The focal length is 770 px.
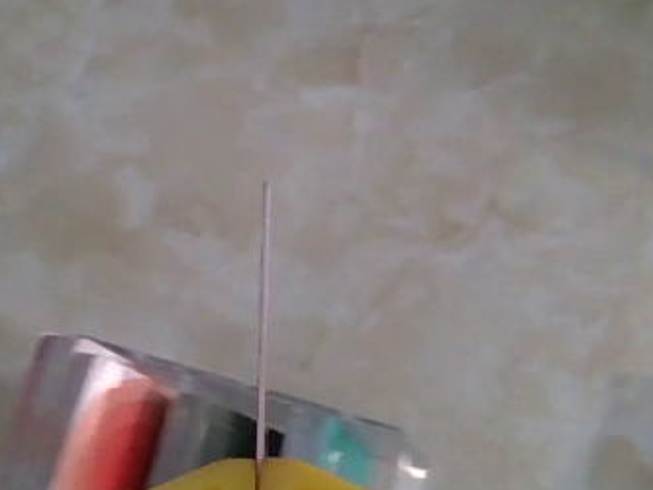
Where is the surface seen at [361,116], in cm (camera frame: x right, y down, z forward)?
(1.4, -5.3, 32.1)

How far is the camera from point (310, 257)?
11.59 inches

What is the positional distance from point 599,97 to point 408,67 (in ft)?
0.27

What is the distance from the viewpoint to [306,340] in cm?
28.2

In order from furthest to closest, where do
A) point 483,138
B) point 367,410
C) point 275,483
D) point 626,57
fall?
1. point 626,57
2. point 483,138
3. point 367,410
4. point 275,483

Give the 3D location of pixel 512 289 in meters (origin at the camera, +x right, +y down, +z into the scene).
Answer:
(0.070, 0.016, 0.300)

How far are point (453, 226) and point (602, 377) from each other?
0.08 meters

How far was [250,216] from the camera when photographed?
0.976 feet

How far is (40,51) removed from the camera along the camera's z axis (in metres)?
0.31

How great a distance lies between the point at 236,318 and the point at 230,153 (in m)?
0.07

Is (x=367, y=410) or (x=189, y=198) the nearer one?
(x=367, y=410)

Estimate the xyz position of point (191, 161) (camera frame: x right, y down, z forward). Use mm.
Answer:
(-54, -33, 303)

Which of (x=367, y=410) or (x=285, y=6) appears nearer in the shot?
(x=367, y=410)

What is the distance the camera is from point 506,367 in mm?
288

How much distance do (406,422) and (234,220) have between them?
0.320 feet

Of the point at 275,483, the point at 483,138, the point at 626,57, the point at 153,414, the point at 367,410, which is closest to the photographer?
the point at 275,483

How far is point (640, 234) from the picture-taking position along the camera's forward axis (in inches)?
12.45

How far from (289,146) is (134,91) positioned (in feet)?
0.22

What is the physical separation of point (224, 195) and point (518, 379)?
0.13 metres

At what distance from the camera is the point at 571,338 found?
29.6 centimetres

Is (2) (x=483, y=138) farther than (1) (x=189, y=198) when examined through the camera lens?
Yes

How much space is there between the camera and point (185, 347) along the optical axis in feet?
0.90

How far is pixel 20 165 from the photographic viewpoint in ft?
0.96
